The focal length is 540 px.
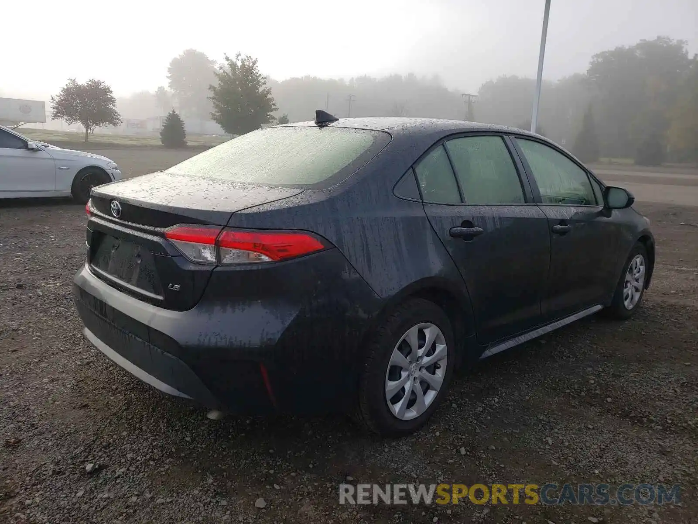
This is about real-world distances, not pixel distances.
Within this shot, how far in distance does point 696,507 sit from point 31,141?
390 inches

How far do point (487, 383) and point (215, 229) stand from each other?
6.74 ft

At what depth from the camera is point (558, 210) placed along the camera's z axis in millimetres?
3541

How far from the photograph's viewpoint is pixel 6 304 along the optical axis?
443 cm

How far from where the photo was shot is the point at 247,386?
2.22m

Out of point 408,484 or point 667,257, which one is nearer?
point 408,484

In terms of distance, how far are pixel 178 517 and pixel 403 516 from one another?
0.89m

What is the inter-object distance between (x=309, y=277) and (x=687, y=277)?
5.71m

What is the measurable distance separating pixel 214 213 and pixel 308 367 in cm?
74

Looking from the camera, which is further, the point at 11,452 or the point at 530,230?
the point at 530,230

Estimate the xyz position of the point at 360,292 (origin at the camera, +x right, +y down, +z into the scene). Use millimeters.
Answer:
(52, 131, 2346)

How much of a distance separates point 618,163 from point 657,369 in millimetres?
60361

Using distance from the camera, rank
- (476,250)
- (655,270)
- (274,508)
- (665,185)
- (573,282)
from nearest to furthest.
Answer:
(274,508) < (476,250) < (573,282) < (655,270) < (665,185)

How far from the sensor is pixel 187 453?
254 cm

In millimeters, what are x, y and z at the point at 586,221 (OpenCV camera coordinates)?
(1652, -281, 3775)

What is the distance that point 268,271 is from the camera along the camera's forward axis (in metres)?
2.15

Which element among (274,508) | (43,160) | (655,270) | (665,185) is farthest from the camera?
(665,185)

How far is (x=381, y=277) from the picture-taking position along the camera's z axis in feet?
7.93

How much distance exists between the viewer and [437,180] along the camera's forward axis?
2844mm

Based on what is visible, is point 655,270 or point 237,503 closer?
point 237,503

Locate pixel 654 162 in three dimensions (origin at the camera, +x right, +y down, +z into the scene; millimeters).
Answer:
(29912, -9771, 53125)

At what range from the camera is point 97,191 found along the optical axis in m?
2.82

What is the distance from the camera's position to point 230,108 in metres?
46.5
